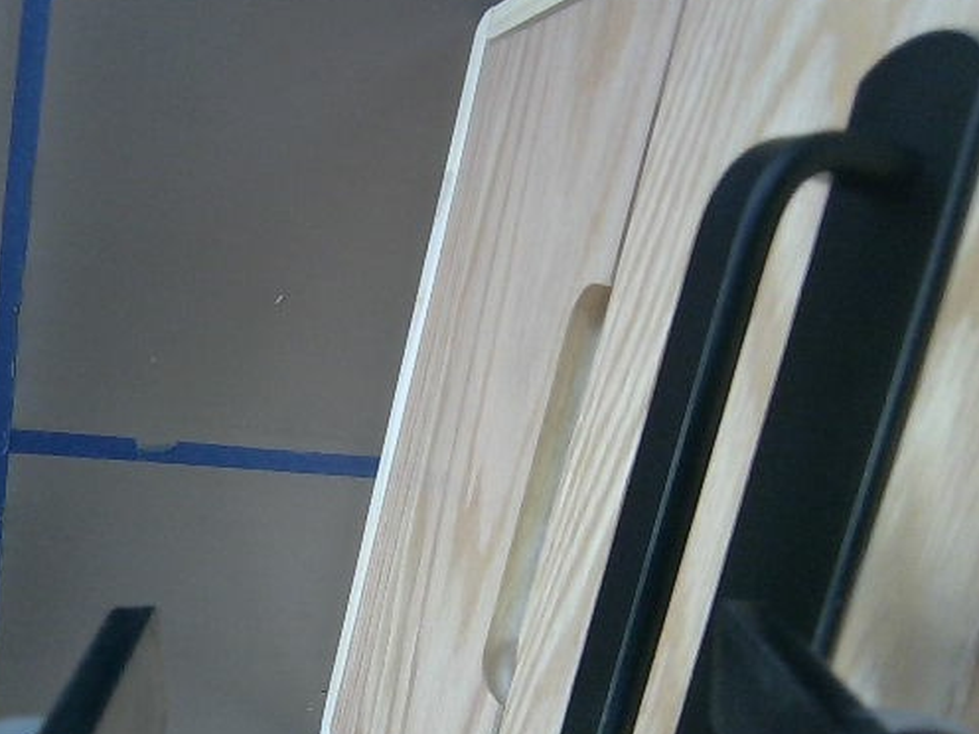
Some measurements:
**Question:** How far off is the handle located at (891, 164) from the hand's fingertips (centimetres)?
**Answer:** 10.7 cm.

